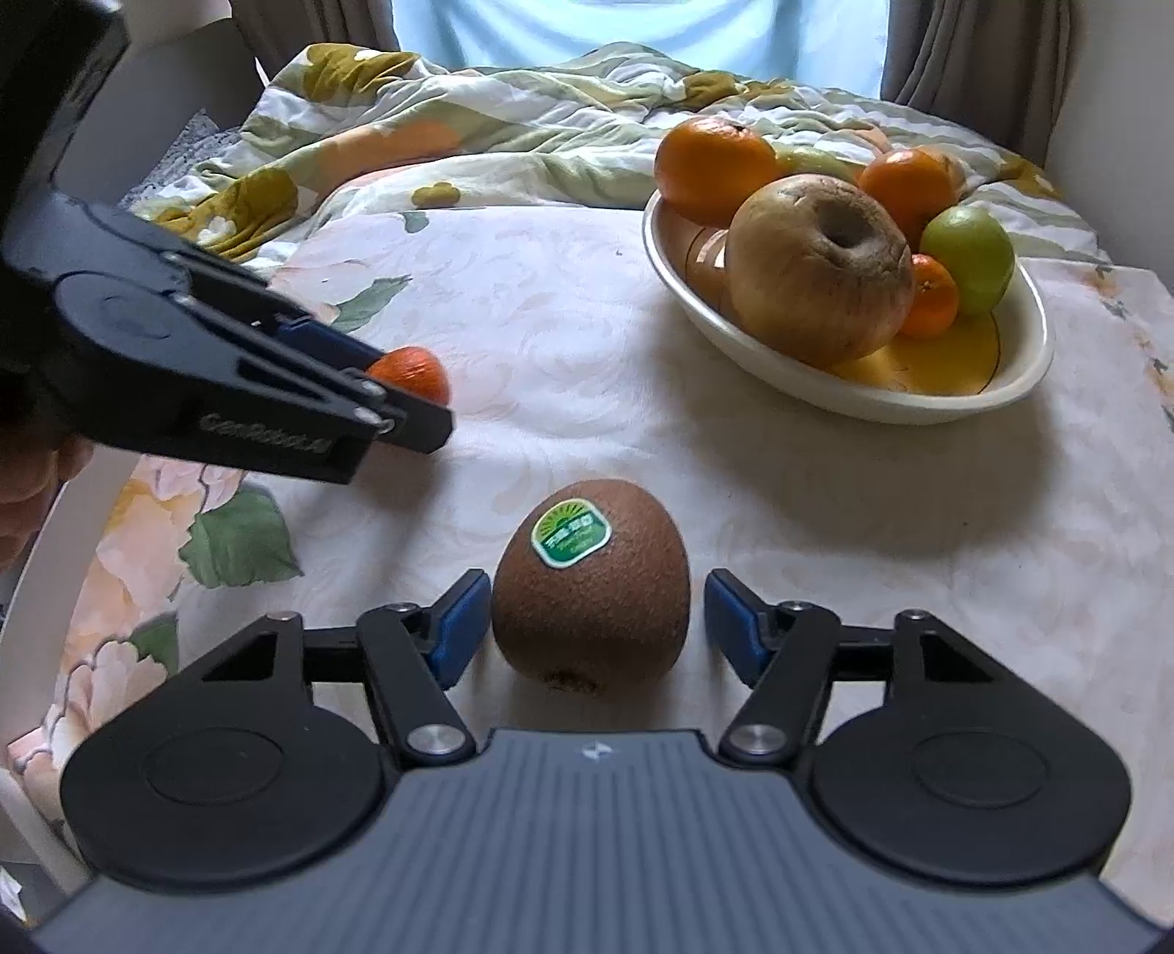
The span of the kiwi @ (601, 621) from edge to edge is 44 mm.
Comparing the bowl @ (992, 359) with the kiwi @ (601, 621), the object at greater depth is the bowl.
